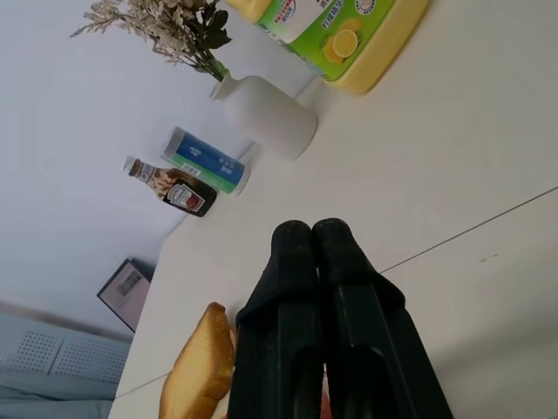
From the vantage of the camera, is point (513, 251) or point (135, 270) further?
point (135, 270)

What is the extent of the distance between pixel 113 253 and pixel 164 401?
70.6 cm

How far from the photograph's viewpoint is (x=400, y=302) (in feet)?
0.231

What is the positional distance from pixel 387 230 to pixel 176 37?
30.7 cm

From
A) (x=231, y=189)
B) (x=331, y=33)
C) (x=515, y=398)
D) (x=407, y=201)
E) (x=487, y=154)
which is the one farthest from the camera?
(x=231, y=189)

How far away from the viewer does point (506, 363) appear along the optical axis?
17.3 cm

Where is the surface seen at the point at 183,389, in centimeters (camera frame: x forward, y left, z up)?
(38.5, 10.2, -20.3)

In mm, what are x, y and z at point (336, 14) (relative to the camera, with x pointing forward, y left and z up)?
(341, -63, 195)

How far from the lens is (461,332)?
19.8cm

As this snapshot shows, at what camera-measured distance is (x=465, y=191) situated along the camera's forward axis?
237mm

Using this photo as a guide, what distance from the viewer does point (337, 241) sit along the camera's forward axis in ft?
0.280

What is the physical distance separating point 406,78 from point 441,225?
18.3cm

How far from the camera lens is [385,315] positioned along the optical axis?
0.069m

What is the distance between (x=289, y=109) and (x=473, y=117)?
0.773 feet

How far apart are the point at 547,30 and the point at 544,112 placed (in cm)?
7.4

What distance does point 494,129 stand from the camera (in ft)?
0.784

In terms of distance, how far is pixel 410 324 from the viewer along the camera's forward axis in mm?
67

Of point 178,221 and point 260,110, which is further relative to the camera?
point 178,221

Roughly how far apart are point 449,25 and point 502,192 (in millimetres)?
208

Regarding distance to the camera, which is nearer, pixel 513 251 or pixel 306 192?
pixel 513 251

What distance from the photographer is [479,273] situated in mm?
204

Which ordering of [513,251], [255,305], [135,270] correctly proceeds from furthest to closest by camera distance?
[135,270]
[513,251]
[255,305]

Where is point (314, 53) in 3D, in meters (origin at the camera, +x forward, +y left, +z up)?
(0.360, -0.043, 0.164)
